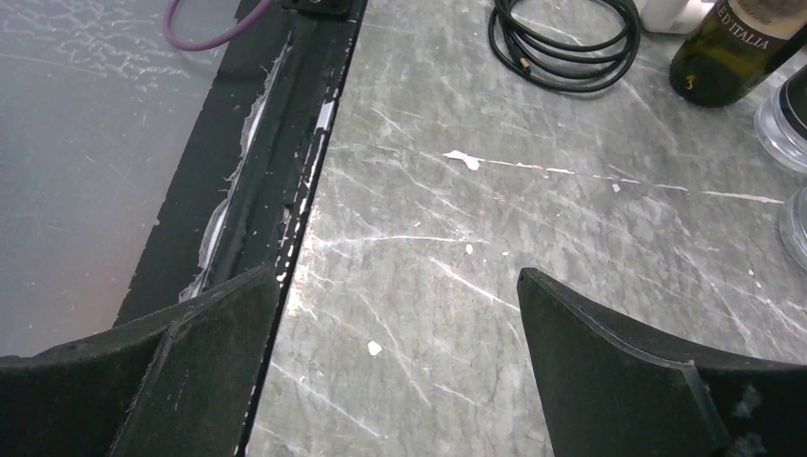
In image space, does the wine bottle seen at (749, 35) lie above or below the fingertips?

above

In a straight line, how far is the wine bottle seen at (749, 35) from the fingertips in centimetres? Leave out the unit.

36.3

